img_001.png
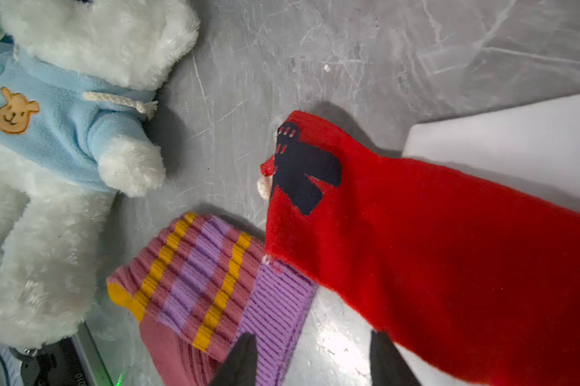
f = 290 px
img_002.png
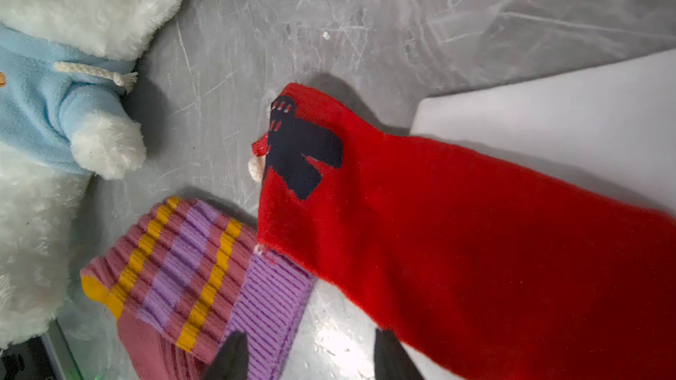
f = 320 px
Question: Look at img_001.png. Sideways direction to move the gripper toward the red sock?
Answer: Right

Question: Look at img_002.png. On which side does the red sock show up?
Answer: Right

